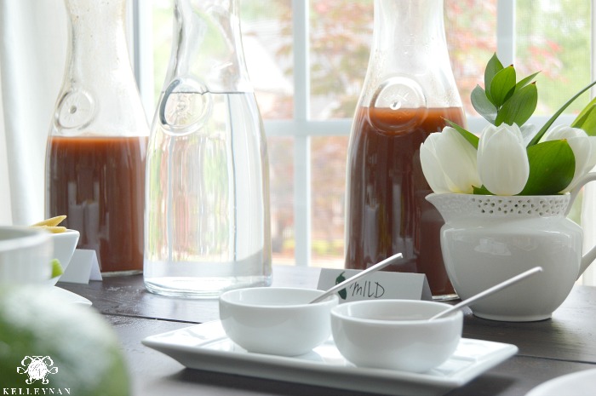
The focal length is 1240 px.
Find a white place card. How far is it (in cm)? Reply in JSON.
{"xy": [376, 285], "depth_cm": 103.0}
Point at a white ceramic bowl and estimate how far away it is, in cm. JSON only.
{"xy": [396, 334], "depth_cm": 78.6}
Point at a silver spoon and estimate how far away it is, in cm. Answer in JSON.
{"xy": [489, 291], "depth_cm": 80.4}
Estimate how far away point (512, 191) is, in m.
0.977
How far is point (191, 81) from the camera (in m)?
1.162
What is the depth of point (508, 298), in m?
0.994
